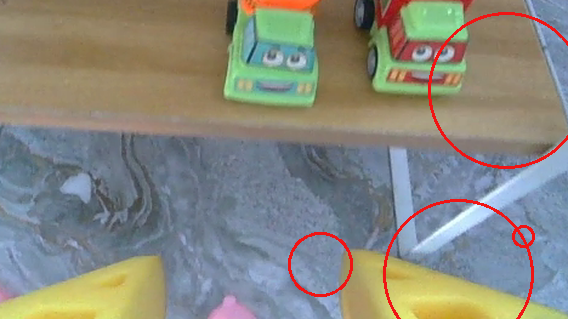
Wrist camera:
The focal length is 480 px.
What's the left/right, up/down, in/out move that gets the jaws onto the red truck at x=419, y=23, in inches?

2.0 in right, 1.2 in up, 2.8 in forward

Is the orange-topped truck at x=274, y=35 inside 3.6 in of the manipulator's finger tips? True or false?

True

